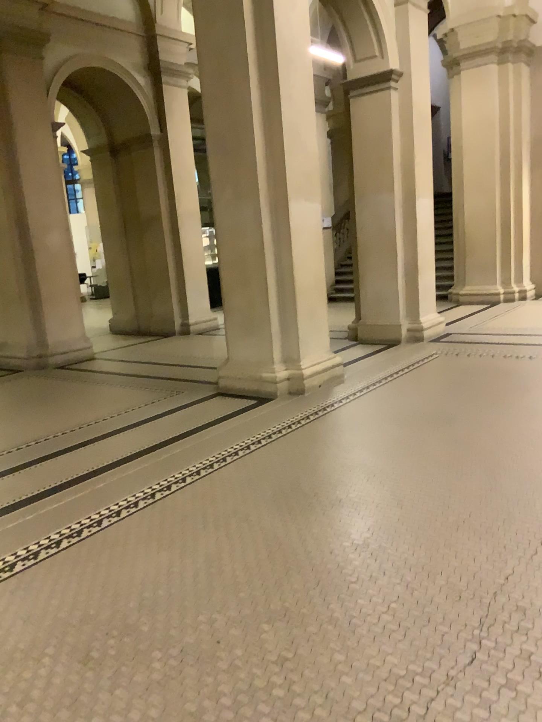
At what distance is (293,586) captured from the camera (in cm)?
244

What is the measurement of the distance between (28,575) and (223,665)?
1.16 meters

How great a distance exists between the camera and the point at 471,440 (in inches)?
155

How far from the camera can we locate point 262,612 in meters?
2.29

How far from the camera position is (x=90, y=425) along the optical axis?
498cm

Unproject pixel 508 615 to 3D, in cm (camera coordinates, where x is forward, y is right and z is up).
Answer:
(215, 85, -93)

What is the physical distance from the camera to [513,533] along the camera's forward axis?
271cm

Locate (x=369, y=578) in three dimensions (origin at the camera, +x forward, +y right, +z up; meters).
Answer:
(2.45, 0.41, -0.92)

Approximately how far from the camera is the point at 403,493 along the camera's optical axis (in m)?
3.22

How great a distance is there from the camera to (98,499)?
138 inches

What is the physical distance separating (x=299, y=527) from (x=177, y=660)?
1.01 m

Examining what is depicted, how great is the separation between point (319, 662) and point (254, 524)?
1068 mm

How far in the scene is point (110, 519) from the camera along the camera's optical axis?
323cm

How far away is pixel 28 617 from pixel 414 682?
1497 mm

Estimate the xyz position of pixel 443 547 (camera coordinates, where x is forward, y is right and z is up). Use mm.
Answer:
(2637, 760, -852)

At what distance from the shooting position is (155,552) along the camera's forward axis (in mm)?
2820
